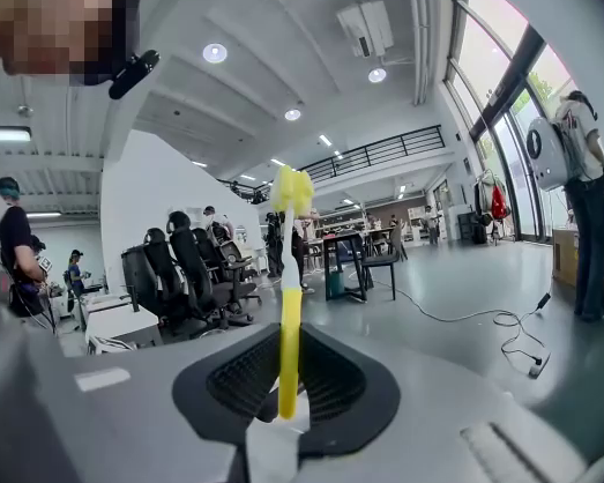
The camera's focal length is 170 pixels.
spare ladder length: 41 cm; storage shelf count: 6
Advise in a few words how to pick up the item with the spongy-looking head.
Grip it by the handle.
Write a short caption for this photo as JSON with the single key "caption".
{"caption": "A yellow and white brush held upright in a busy, high-ceilinged workspace"}
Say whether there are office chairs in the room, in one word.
Yes
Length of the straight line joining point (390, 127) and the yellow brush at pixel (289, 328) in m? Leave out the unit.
6.55
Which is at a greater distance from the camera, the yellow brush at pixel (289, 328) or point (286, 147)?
point (286, 147)
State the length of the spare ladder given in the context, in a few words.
41 cm
